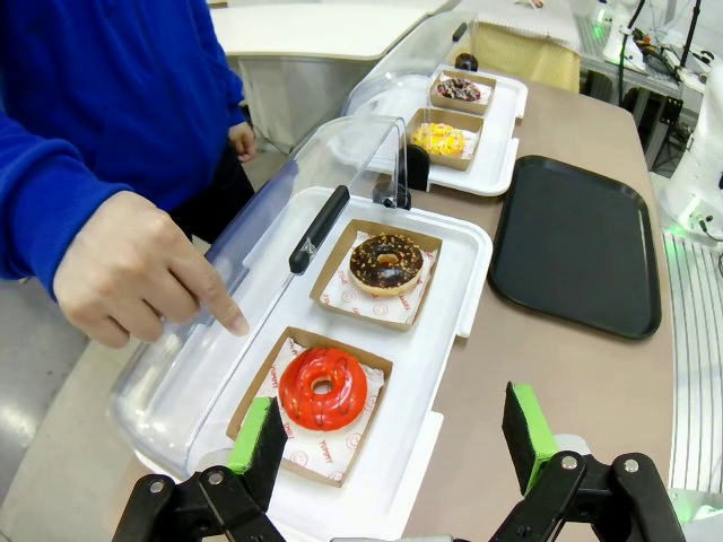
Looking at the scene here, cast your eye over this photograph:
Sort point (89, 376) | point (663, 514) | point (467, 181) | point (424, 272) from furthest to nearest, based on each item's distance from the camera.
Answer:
1. point (89, 376)
2. point (467, 181)
3. point (424, 272)
4. point (663, 514)

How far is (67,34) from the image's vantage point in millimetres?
366

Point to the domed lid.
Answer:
(261, 226)

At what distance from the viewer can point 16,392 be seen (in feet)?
4.467

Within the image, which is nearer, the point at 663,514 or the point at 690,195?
the point at 663,514

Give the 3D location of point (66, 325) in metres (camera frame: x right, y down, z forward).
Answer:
(-1.406, 0.232, 1.588)

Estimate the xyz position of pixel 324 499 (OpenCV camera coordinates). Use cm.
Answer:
(-3.6, 22.0, 36.3)

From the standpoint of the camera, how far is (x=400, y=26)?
3.908 feet

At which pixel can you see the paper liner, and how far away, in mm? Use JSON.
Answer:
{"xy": [322, 451], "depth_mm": 397}

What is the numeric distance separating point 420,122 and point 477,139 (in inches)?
4.50

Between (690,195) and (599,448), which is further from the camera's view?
(690,195)

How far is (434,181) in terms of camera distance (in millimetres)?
628

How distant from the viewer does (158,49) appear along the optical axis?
0.485 m

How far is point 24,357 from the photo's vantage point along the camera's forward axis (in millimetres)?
1485

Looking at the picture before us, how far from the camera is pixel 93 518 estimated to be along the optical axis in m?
1.031

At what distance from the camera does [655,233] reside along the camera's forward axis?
0.576m

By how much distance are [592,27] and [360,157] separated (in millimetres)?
2014

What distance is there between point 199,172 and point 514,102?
2.231 feet

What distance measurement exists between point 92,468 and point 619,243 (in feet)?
5.539
